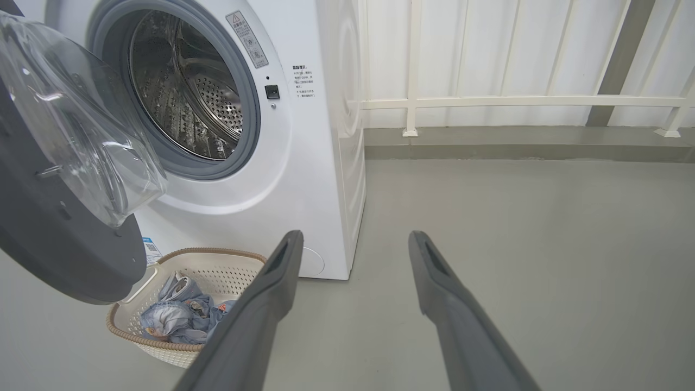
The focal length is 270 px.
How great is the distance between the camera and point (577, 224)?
765 mm

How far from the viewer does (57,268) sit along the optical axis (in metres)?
0.242

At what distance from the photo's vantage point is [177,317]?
20.81 inches

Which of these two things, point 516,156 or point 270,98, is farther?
point 516,156

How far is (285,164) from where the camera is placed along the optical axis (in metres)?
0.493

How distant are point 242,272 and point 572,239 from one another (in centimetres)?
86.6

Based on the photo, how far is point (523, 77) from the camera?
43.82 inches

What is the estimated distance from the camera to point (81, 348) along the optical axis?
0.566m

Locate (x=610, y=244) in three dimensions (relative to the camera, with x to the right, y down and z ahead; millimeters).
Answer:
(706, 134, 682)

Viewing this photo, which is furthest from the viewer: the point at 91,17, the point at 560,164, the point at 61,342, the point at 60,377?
the point at 560,164

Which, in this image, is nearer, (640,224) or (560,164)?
(640,224)

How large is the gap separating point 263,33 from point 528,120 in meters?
1.367

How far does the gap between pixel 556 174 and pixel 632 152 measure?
0.363 m

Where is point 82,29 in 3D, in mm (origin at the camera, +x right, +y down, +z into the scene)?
(-441, -279, 429)

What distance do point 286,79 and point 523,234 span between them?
745 millimetres

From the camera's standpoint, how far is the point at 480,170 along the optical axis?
3.583 ft

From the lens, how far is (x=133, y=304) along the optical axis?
528 millimetres

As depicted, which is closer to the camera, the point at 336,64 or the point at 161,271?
the point at 336,64

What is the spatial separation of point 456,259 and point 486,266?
70 millimetres

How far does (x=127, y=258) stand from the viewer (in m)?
0.332

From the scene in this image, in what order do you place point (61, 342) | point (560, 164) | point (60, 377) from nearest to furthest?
1. point (60, 377)
2. point (61, 342)
3. point (560, 164)

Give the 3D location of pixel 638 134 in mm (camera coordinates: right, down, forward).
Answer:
(1277, -259, 1095)

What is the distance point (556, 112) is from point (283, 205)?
54.97 inches
